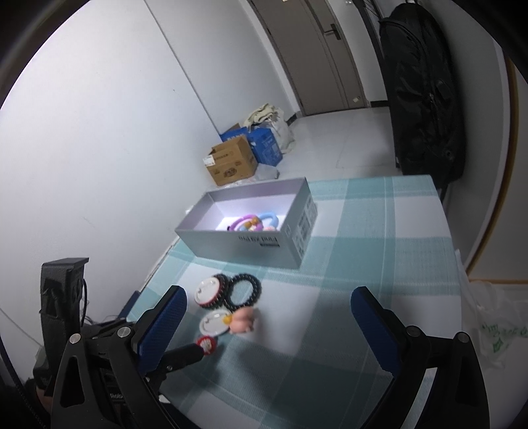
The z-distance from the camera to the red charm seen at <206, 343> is eighteen centimetres.
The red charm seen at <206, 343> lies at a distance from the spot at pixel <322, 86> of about two hundred fifty-five centimetres.
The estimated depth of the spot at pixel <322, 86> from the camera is one hundred eighty-eight centimetres.
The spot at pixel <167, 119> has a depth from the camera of ninety-six centimetres.
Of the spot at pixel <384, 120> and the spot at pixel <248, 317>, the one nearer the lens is the spot at pixel <248, 317>.
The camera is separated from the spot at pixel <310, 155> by one hundred thirty-nine centimetres.
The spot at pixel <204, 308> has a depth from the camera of twenty-three centimetres.
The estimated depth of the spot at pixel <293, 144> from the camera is one hundred sixty-three centimetres.
